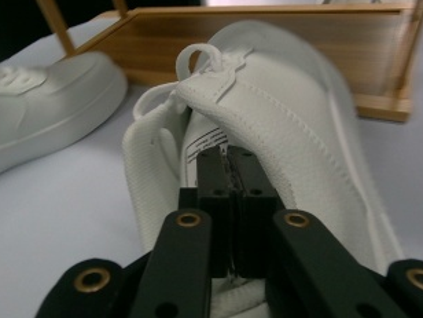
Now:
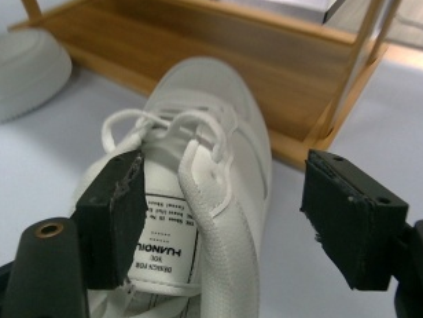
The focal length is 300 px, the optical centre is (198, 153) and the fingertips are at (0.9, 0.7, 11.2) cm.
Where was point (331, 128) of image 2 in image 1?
[407, 79]
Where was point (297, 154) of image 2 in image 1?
[378, 106]
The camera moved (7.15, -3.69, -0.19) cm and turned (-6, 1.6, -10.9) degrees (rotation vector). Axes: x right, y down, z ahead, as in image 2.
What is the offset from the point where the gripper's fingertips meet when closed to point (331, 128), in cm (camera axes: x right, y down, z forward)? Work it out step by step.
In image 1: (407, 79)
Lens distortion: small
Without the rotation = (407, 79) rotated by (6, -1.6, 10.9) degrees = (413, 88)
Disparity in x = 413 - 331 = 82 px
Pixels from centre = 413 - 198 = 215 px
Depth = (focal length * move right - pixels from centre * move ahead) / disparity = (300 * 7.15 - 215 * (-0.19)) / 82 = (2145 - (-40.85)) / 82 = 2185.85 / 82 = 26.7 cm
Right of the camera = (x - centre x) * depth / focal length = (331 - 198) * 26.7 / 300 = 11.8 cm
Down from the camera = (y - centre y) * depth / focal length = (128 - 153) * 26.7 / 300 = -2.2 cm
Offset = (right, down, depth) - fingertips = (11.8, -2.2, 26.7) - (0.9, 0.7, 11.2) = (10.9, -2.9, 15.5) cm
Is that point where the fingertips would close? no
